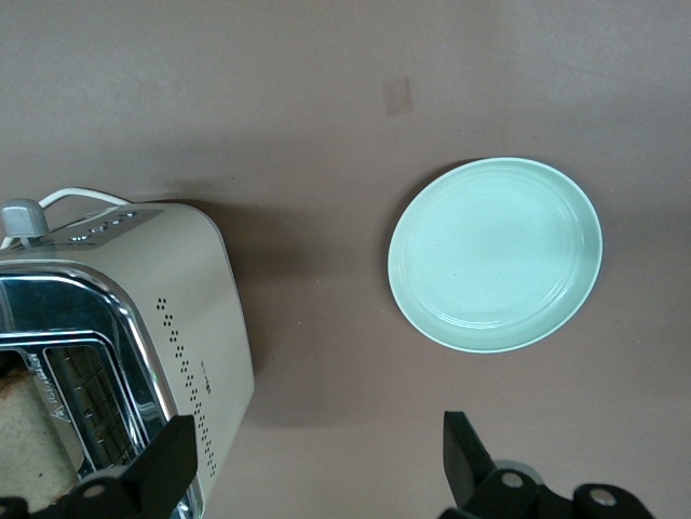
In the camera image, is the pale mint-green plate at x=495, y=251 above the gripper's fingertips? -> Yes.
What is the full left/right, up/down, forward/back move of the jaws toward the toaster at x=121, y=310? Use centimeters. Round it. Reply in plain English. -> 13 cm to the left, 2 cm up and 10 cm forward from the fingertips.
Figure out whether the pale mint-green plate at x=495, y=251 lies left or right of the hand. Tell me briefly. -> right
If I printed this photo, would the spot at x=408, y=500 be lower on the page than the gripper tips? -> Yes.
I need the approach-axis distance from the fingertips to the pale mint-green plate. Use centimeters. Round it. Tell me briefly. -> 25 cm.
